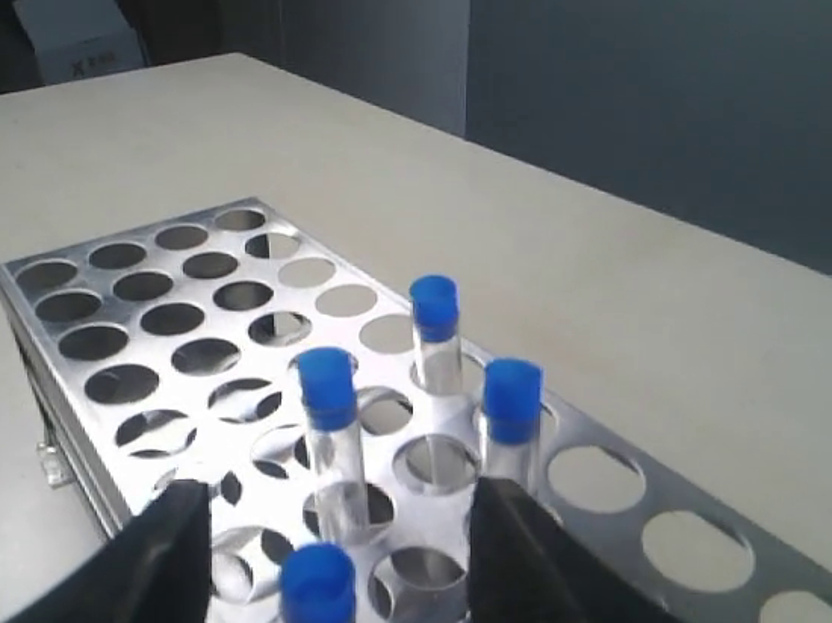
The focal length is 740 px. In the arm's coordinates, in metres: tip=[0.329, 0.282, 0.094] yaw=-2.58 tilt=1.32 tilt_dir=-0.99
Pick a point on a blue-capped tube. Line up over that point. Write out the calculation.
Blue-capped tube: pixel (325, 369)
Where the gripper would land: (345, 568)
Gap right in the picture ≈ -0.004 m
Gap up in the picture ≈ 0.044 m
Picture right, in the arm's axes = (cos(yaw), sin(yaw)) = (cos(-2.58), sin(-2.58)) = (-0.846, -0.533)
Picture up, in the arm's axes = (-sin(yaw), cos(yaw)) = (0.533, -0.846)
Move = gap right · picture right + gap up · picture up = -0.004 · (-0.846, -0.533) + 0.044 · (0.533, -0.846) = (0.027, -0.035) m
New position = tip + move = (0.329, 0.282) + (0.027, -0.035) = (0.356, 0.247) m
Length of the move = √(0.027² + (-0.035)²) = 0.044 m
Lined up already (within 0.02 m)? 0.044 ≥ 0.02, so no
